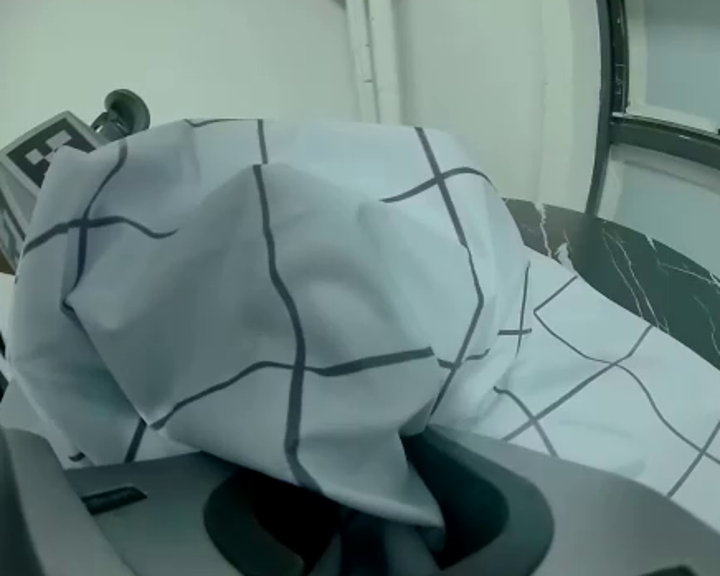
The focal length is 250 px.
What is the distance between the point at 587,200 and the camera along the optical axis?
2.205ft

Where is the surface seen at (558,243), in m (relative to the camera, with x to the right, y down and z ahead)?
(0.250, -0.058, 0.256)

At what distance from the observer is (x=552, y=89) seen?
46.0 cm

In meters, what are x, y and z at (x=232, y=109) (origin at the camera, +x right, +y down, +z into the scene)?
(-0.605, -0.818, 0.960)

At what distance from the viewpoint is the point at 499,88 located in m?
0.60

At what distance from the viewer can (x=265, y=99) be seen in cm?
100.1

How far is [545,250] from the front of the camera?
25.0cm

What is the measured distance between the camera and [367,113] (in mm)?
953

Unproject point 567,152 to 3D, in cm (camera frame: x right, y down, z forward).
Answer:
(57.0, -38.7, 51.1)

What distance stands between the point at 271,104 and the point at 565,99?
1.19 metres

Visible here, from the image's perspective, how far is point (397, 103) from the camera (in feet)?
2.75

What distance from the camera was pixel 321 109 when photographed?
113.2 centimetres

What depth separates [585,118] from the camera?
476 mm

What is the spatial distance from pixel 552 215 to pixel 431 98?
2.743ft

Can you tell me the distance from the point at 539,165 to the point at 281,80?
1.19 meters
